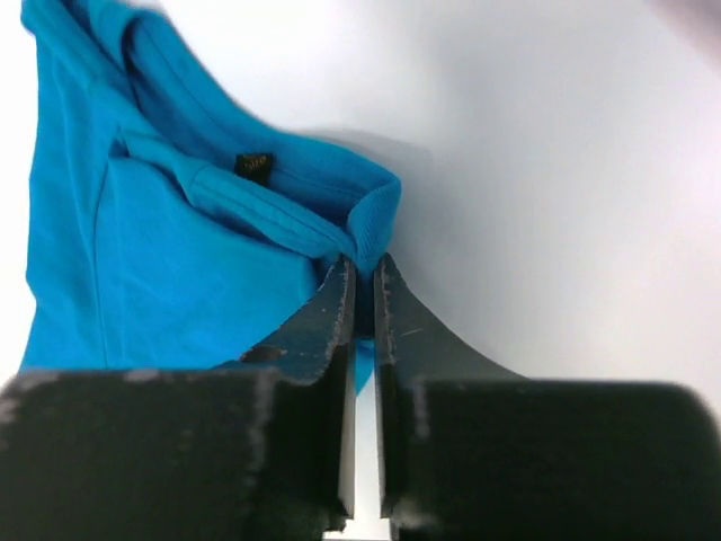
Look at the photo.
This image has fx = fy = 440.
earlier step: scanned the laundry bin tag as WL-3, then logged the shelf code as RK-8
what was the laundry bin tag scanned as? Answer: the laundry bin tag was scanned as WL-3.
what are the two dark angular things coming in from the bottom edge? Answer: the gripper's fingers
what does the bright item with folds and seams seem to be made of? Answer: some kind of soft fabric
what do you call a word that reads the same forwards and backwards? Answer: it's called a palindrome.
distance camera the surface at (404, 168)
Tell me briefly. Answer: Around 0.198 m.
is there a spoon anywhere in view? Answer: no, there's no spoon in view.
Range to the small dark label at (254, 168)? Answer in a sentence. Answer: I'd estimate 0.213 m.
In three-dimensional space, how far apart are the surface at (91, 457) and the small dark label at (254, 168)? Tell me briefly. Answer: Best guess: 0.193 m.
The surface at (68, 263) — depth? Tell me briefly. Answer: 0.294 m from the camera.
